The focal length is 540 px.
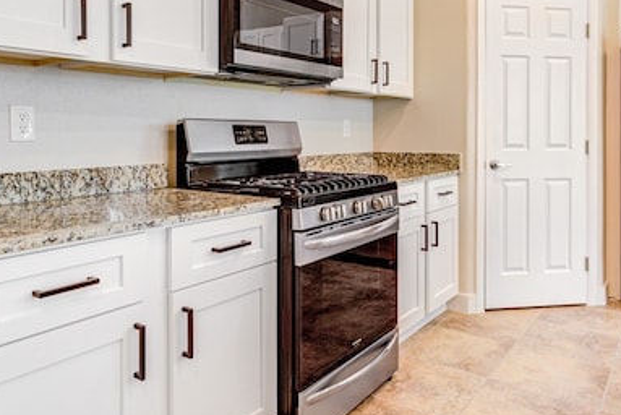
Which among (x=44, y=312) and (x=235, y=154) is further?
(x=235, y=154)

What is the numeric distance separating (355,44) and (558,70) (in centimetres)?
137

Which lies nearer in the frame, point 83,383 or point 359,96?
point 83,383

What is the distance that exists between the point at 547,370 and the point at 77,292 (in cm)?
212

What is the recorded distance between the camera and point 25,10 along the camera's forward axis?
1374 millimetres

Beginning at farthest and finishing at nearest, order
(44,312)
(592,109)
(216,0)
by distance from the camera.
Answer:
(592,109) → (216,0) → (44,312)

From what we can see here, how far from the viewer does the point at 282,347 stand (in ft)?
6.12

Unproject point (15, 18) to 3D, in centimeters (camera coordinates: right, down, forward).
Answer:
(-75, -48, 136)

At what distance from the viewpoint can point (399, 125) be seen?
349cm

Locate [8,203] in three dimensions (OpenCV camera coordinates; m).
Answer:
(-0.90, -0.02, 1.64)

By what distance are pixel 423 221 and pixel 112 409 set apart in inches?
75.3

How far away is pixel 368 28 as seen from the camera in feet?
9.45

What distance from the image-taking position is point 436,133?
3364mm

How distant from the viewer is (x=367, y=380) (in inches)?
87.9

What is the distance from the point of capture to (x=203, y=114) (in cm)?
228

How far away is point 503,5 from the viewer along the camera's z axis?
3.17 m

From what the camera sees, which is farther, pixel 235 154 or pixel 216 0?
pixel 235 154

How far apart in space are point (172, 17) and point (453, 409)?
1800 mm

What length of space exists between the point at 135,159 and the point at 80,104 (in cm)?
29

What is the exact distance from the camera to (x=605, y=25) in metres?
3.36

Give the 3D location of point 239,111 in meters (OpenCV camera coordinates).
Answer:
(-0.33, -0.45, 2.47)

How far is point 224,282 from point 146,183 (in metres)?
0.62

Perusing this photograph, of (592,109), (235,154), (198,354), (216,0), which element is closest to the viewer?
(198,354)
